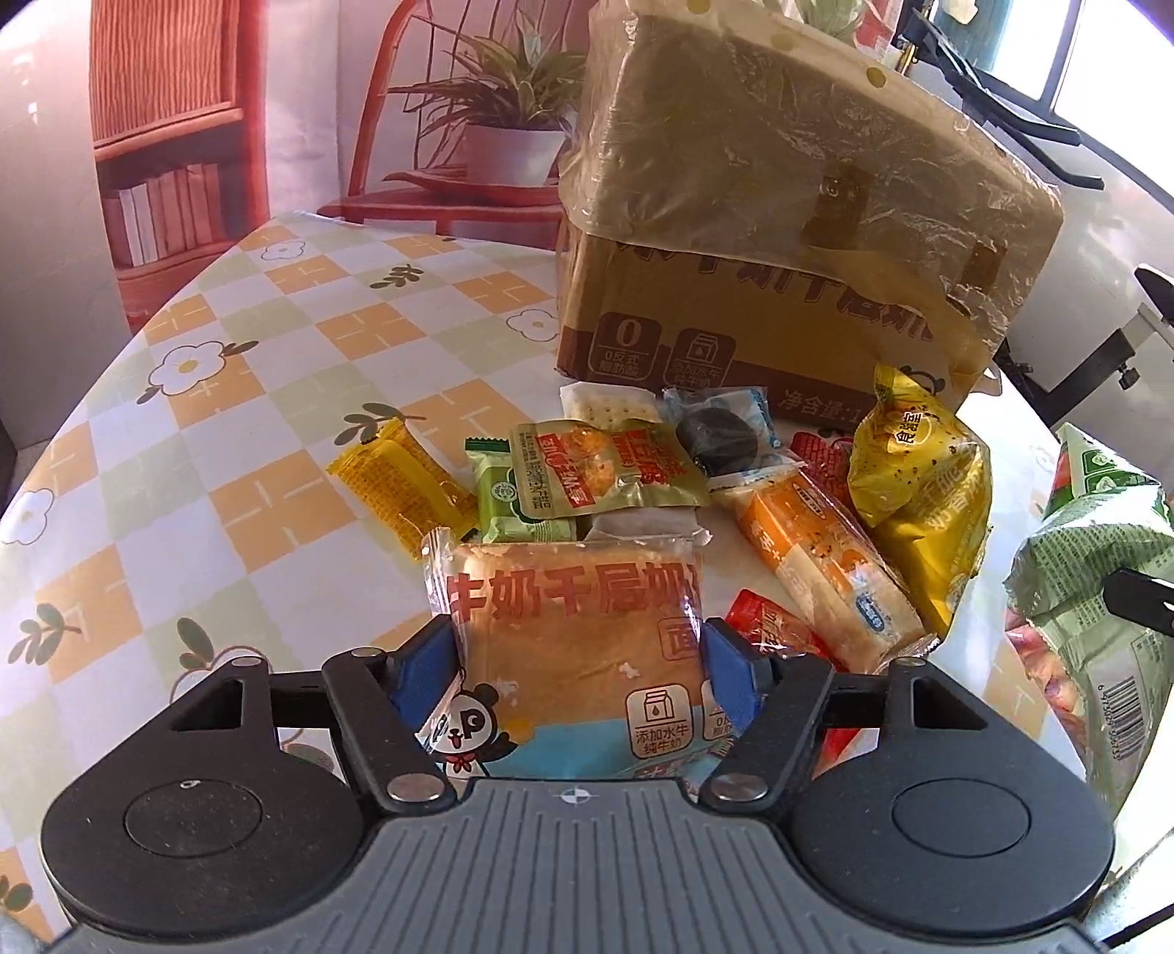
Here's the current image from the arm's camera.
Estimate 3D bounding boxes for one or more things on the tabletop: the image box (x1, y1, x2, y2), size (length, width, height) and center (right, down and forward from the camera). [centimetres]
- yellow snack packet: [327, 419, 478, 560]; [6.1, 3.9, 1.8]; [-7.9, 0.5, 23.2] cm

